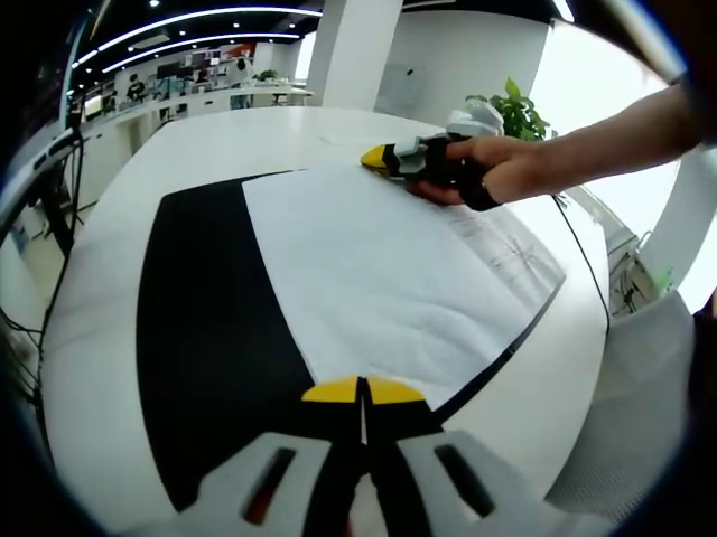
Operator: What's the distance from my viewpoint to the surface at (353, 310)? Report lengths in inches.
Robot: approximately 6.1 in
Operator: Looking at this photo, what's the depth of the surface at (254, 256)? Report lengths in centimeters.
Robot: approximately 17.3 cm
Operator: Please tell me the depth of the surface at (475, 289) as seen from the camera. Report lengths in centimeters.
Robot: approximately 18.8 cm
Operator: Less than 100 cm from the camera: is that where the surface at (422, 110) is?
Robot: no
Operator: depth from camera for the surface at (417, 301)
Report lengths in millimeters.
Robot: approximately 169 mm
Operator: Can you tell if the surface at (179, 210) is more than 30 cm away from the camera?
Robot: no
